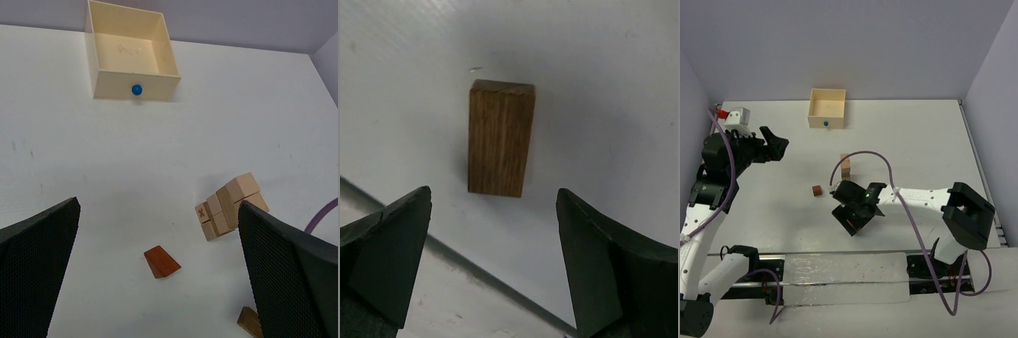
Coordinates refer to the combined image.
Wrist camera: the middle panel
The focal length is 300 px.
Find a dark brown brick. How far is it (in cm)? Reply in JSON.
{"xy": [502, 138], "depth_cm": 14.4}
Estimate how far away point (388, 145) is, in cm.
16.8
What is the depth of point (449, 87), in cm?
14.6
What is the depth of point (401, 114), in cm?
15.6
